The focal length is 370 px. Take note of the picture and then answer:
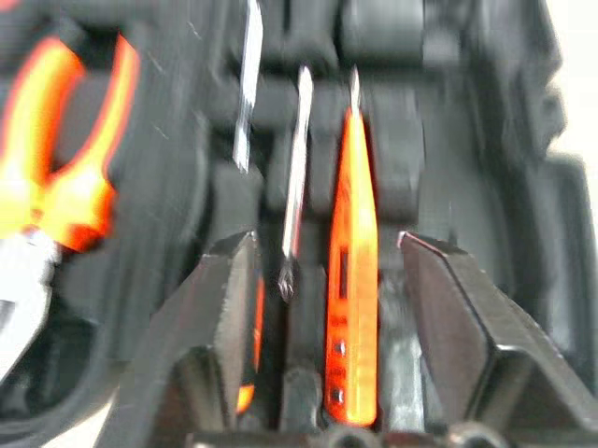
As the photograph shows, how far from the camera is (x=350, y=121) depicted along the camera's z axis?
139mm

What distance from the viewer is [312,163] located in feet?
0.448

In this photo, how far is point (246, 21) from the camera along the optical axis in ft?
0.543

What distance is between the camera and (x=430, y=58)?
6.24 inches

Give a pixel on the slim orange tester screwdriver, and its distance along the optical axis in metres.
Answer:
(352,253), 0.114 metres

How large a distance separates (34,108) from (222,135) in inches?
2.82

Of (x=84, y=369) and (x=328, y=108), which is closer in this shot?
(x=84, y=369)

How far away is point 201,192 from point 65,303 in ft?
0.186

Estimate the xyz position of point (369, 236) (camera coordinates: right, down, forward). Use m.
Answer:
(0.022, 0.004, 0.116)

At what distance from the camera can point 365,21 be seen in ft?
0.512

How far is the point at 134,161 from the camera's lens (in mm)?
127

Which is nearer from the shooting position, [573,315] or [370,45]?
[573,315]

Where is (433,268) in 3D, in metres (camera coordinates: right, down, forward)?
(0.044, 0.014, 0.121)

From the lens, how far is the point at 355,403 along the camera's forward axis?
10.2cm

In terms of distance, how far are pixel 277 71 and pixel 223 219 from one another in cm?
7.2

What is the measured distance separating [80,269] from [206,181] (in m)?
0.051

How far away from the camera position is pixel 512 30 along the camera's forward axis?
151 millimetres

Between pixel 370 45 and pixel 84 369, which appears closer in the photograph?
pixel 84 369
